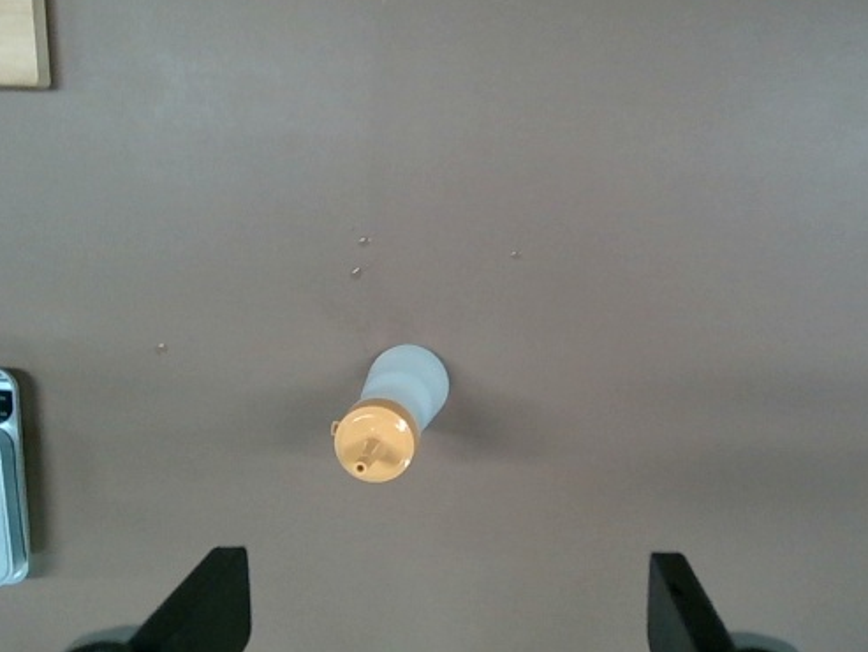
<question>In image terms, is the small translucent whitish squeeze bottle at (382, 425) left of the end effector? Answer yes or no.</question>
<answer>Yes</answer>
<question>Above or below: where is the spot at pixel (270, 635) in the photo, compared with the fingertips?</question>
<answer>In the photo, the spot at pixel (270, 635) is below the fingertips.</answer>
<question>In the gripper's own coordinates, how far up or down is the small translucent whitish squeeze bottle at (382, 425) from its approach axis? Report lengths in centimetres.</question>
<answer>It's 4.0 centimetres down.</answer>
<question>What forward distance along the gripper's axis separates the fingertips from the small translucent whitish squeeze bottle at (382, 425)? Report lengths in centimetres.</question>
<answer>26.8 centimetres more.</answer>
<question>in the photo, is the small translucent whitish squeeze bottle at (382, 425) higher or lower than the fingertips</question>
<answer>In the photo, the small translucent whitish squeeze bottle at (382, 425) appears higher than the fingertips.</answer>
